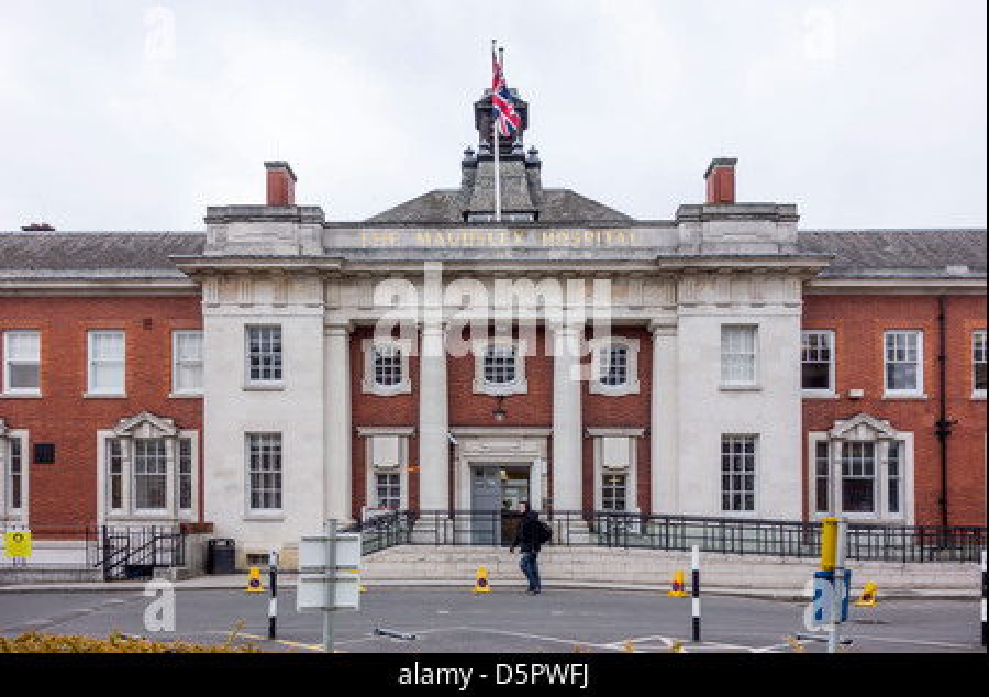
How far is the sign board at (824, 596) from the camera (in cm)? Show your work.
Opposite edges: (825, 571), (825, 625)
Real size ≈ 38.2 cm
Size in the image = 625 − 571 = 54 px
Focal length ≈ 990 px
Distance = focal length × real size ÷ size in the image = 990 × 38.2 ÷ 54 = 700.3 cm
